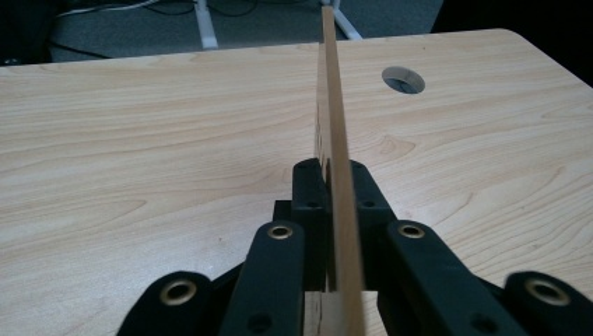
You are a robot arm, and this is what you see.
(1) Does pixel x=561, y=214 sit beyond the 20 centimetres mark from the camera? Yes or no?
Solution: Yes.
(2) Next: pixel x=484, y=23 or the counter at x=139, y=140, which is closer to the camera?
Solution: The counter at x=139, y=140.
(3) How far does pixel x=575, y=213 lie from the point of view of this shot? Roughly is fine. Don't use digits.
Solution: Twenty-five centimetres.
(4) hey which is further back, pixel x=477, y=249 or pixel x=501, y=32
Solution: Pixel x=501, y=32.
(5) How far back from the lens is pixel x=179, y=300? Roughly is fine. Don't use digits.
Solution: Six centimetres.
(6) How much distance lies between pixel x=484, y=23 and pixel x=477, y=249, point to point? Roughly is fine. Don't use digits.
Solution: One hundred seven centimetres.
